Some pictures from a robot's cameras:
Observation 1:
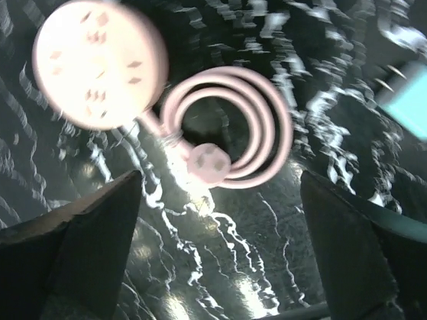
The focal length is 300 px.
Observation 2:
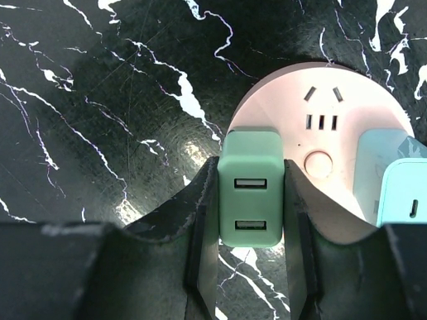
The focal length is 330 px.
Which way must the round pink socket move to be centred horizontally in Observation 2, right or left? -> left
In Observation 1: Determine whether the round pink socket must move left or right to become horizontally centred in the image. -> right
